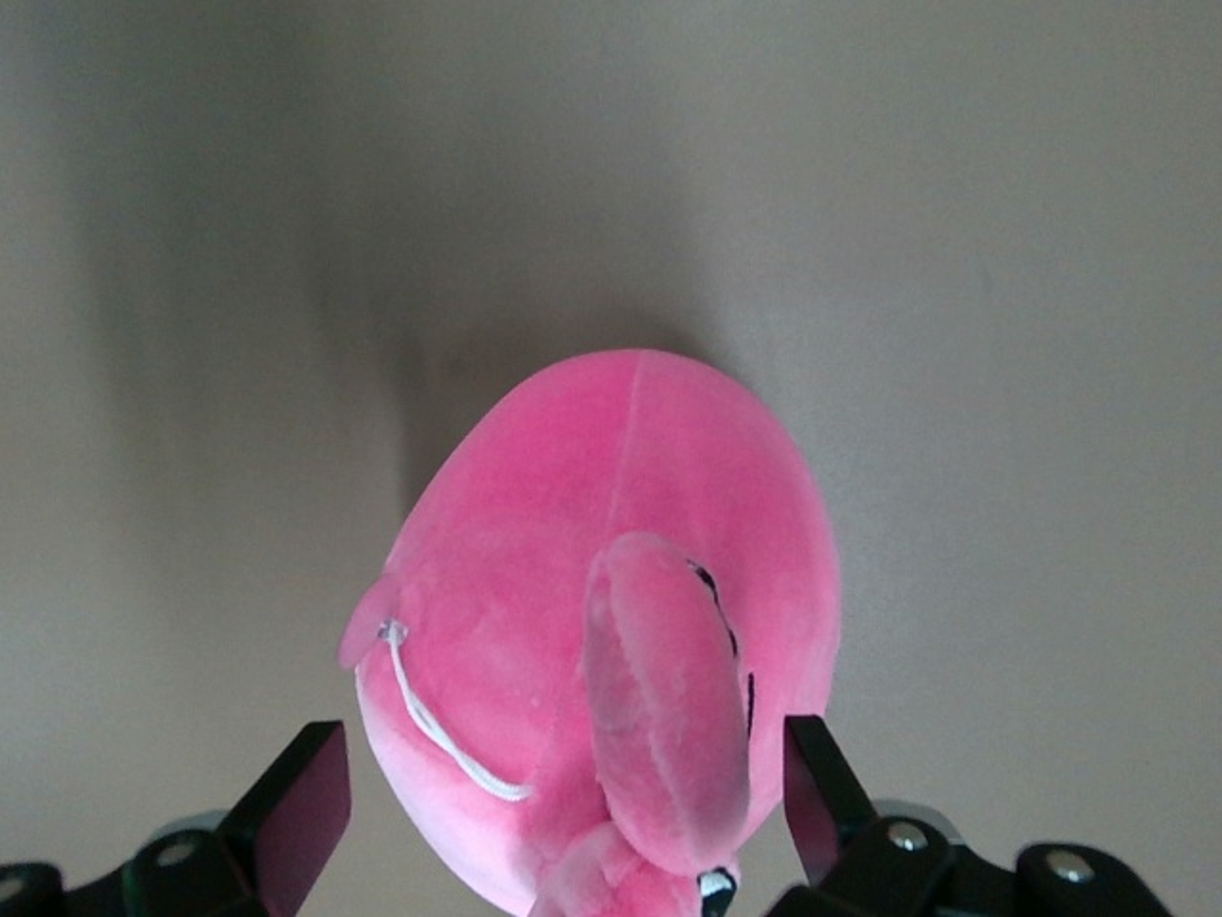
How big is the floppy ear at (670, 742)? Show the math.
Actual size: about 6.5 cm
Endpoints: (643, 533), (688, 876)
Size in the image = sqrt((688 - 643)^2 + (876 - 533)^2) = 346 px
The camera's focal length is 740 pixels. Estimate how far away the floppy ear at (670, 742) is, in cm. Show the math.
Distance = focal length * actual size / size in the image = 740 * 6.5 / 346 = 13.9 cm
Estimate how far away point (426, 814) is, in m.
0.191
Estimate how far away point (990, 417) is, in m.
0.299
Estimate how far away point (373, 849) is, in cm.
33.8
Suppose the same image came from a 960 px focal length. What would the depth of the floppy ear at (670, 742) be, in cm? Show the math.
Distance = focal length * actual size / size in the image = 960 * 6.5 / 346 = 18.0 cm
